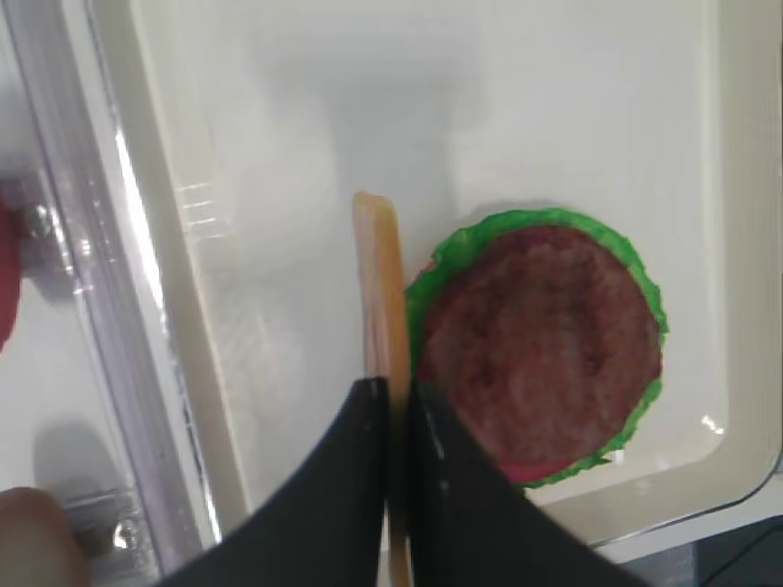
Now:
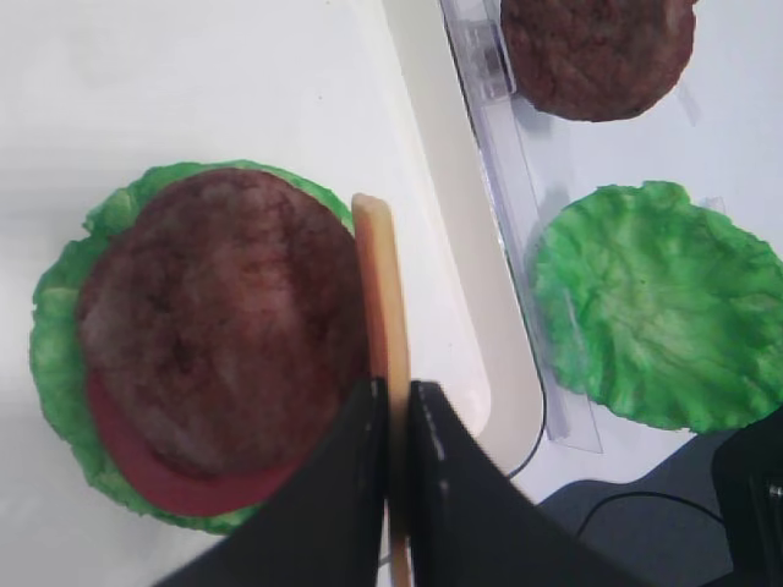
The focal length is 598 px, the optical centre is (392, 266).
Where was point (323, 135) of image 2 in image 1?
[624, 172]
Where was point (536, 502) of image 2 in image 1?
[741, 521]
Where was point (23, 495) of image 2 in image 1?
hidden
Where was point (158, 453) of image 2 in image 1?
hidden
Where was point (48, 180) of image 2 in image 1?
[402, 202]
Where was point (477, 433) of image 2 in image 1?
[702, 454]
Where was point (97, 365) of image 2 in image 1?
[432, 369]
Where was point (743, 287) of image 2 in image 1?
out of view
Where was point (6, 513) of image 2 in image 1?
hidden
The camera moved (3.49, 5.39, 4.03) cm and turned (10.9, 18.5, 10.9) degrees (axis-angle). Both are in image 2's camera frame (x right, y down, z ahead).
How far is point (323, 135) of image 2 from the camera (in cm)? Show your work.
Match in image 1: (624, 172)
Lens distortion: small
With the camera's turn undone = (624, 172) rotated by (-10.9, -18.5, -10.9) degrees = (409, 268)
Disparity in y = 268 − 135 = 133 px
Pixels from centre = 268 − 266 = 2 px
Depth = (focal length × move down − pixels from centre × move ahead) / disparity = (598 × 5.39 − 2 × 4.03) / 133 = (3223.22 − 8.06) / 133 = 3215.16 / 133 = 24.2 cm
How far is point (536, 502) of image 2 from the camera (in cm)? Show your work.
Match in image 1: (741, 521)
Lens distortion: small
With the camera's turn undone = (741, 521) rotated by (-10.9, -18.5, -10.9) degrees = (584, 569)
Disparity in y = 569 − 502 = 67 px
Pixels from centre = 569 − 266 = 303 px
Depth = (focal length × move down − pixels from centre × move ahead) / disparity = (598 × 5.39 − 303 × 4.03) / 67 = (3223.22 − 1221.09) / 67 = 2002.13 / 67 = 29.9 cm
